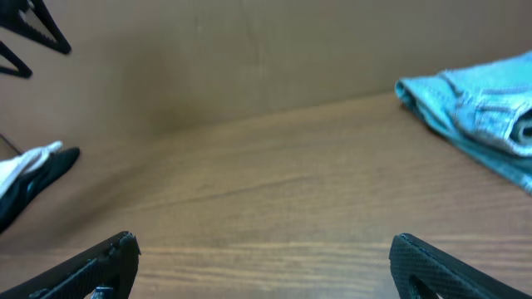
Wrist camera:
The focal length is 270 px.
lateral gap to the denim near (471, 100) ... Right by 25.3 cm
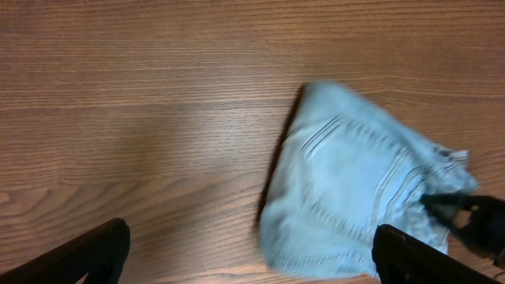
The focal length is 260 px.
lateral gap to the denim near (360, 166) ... Right by 14.9 cm
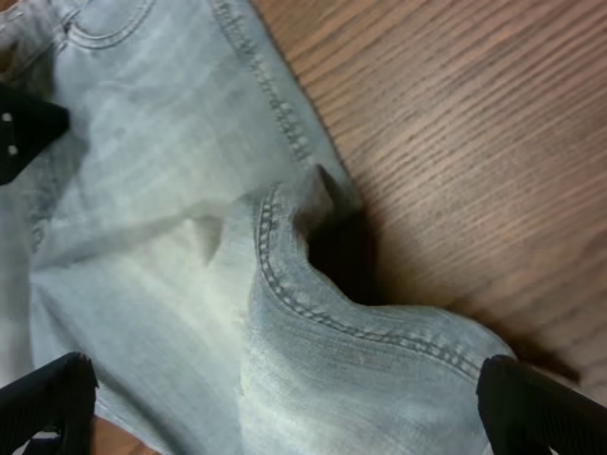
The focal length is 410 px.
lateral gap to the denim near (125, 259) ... Left by 11.5 cm
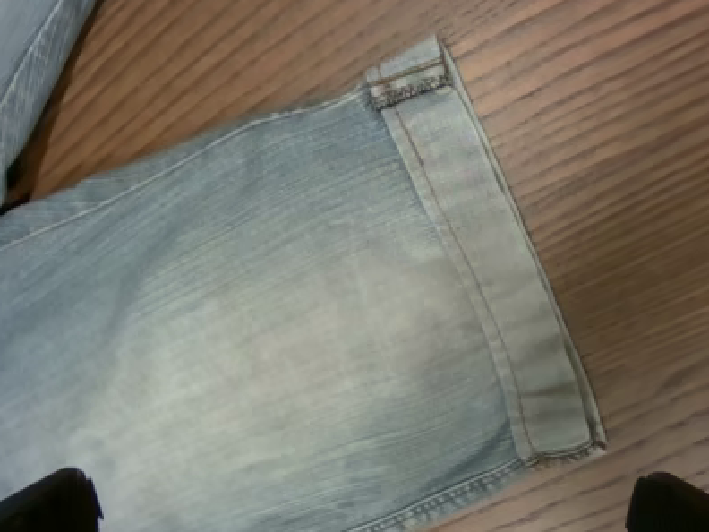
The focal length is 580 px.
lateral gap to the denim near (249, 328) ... Left by 5.9 cm
